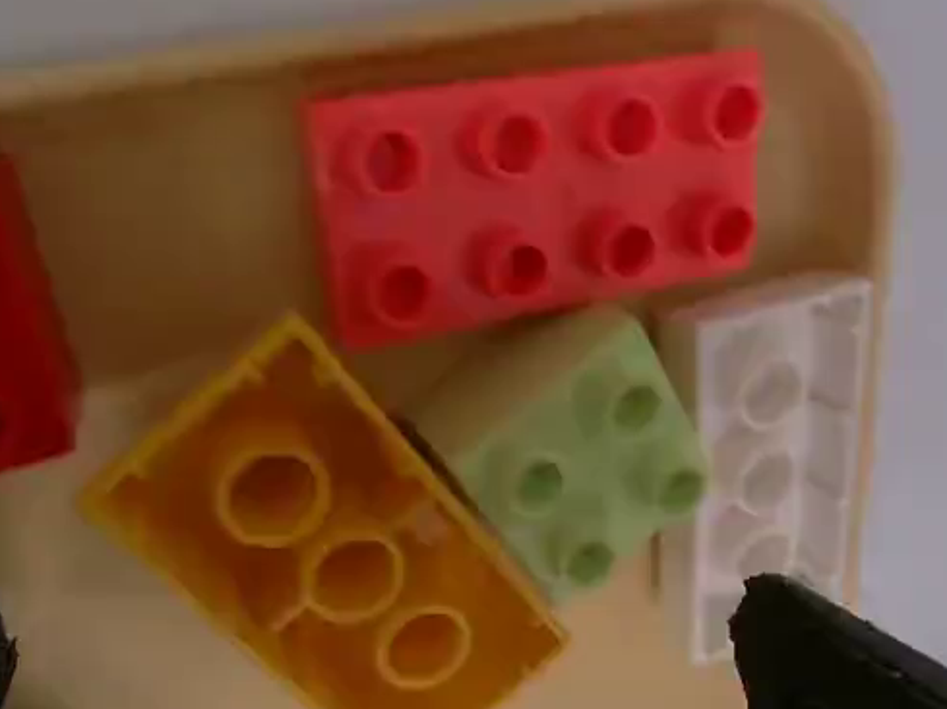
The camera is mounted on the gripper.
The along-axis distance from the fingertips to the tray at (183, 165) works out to 2.8 cm.
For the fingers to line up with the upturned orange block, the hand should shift 0.5 cm to the left.
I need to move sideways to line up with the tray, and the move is 2.5 cm to the left.
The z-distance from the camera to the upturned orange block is 9.4 cm.
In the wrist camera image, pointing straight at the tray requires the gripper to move up.
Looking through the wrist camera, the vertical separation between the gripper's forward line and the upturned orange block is 0.9 cm up.
